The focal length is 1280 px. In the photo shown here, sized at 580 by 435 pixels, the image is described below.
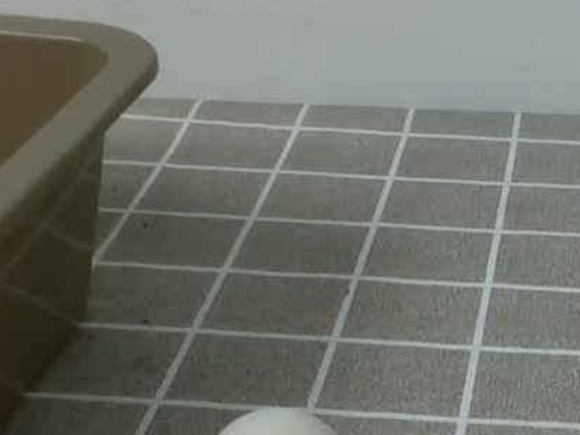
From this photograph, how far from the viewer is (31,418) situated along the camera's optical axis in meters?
0.416

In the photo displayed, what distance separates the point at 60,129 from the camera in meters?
0.380

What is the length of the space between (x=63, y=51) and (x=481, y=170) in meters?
0.186

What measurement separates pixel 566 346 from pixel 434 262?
7.2 centimetres

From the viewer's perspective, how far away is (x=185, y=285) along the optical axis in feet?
1.572

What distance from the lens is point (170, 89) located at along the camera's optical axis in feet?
2.044

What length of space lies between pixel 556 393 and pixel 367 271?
10.0 cm

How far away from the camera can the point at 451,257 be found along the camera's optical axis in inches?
19.03

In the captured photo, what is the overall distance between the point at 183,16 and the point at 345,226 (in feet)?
0.481

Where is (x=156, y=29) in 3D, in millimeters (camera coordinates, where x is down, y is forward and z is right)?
(-84, 609, -58)

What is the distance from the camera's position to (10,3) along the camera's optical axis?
616 mm

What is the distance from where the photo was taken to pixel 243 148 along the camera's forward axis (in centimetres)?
57.6

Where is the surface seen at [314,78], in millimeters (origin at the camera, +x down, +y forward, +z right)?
(-63, 606, 12)

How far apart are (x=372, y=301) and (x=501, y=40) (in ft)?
0.566

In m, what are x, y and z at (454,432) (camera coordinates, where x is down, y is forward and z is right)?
(0.066, 0.391, 0.050)

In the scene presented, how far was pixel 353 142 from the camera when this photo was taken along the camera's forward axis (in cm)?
57.5

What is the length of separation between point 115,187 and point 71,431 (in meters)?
0.161

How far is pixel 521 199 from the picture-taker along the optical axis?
51.9 centimetres
